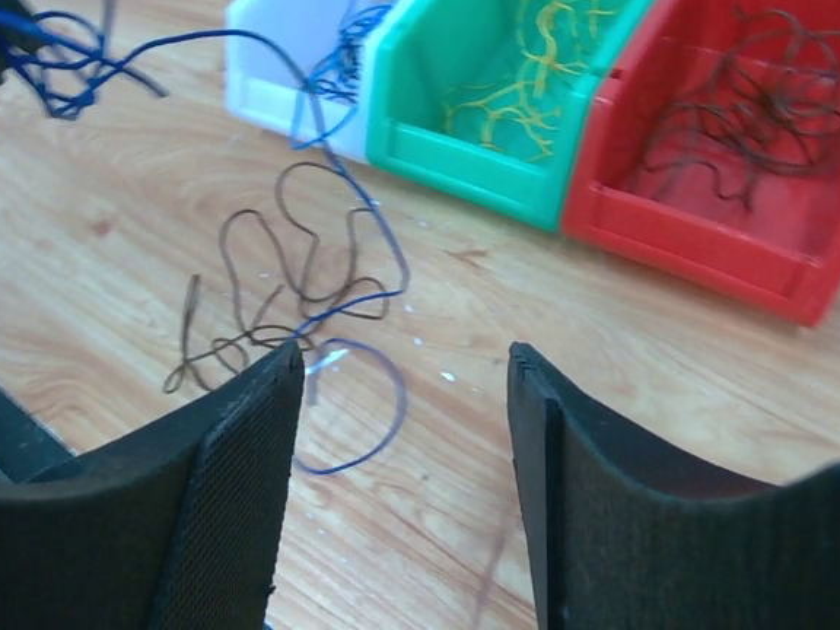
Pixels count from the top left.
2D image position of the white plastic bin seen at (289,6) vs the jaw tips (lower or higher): higher
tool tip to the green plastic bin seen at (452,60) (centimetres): 27.4
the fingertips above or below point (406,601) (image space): above
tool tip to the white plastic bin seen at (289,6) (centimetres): 34.0
